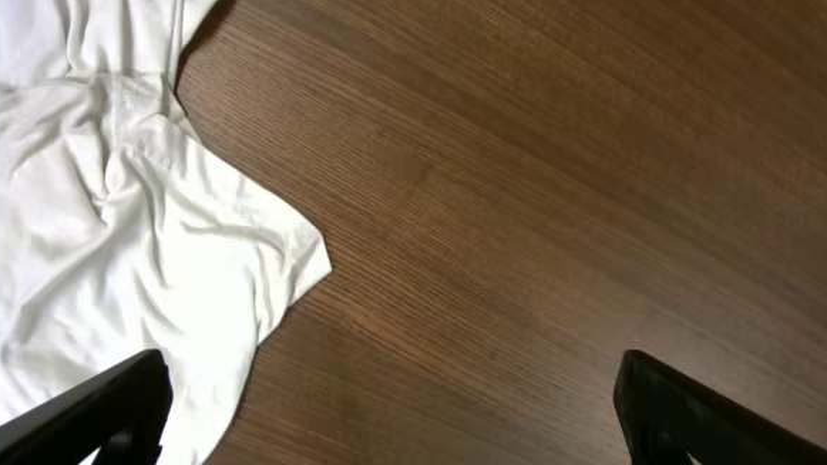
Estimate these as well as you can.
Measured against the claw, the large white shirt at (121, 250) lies left.
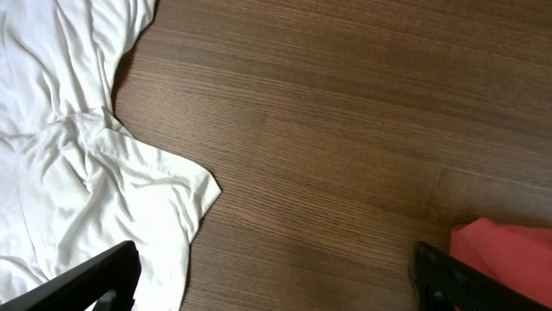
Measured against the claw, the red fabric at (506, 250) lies right.
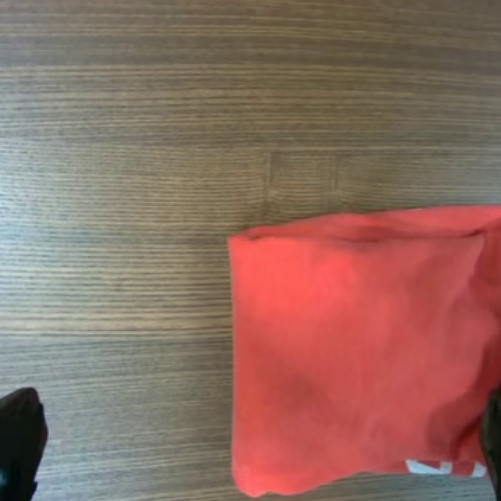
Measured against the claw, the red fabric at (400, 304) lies right.
